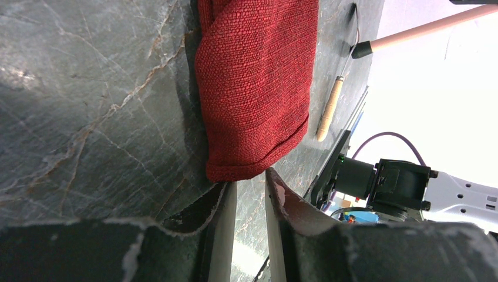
In this image, how far are the gripper's fingertips from the dark red woven cloth napkin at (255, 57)?
1: 7.4 centimetres
2: 1.6 centimetres
3: 3.4 centimetres
1
